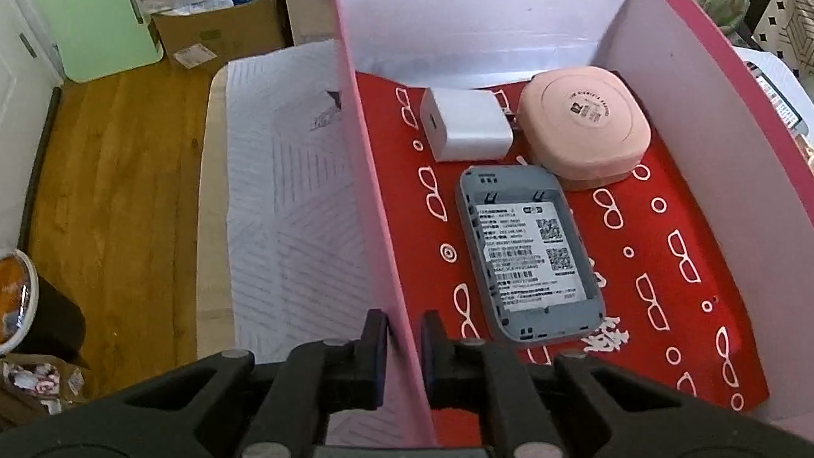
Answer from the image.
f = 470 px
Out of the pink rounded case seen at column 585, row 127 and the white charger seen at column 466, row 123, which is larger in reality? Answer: pink rounded case
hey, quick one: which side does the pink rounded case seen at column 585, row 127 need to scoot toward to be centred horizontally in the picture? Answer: left
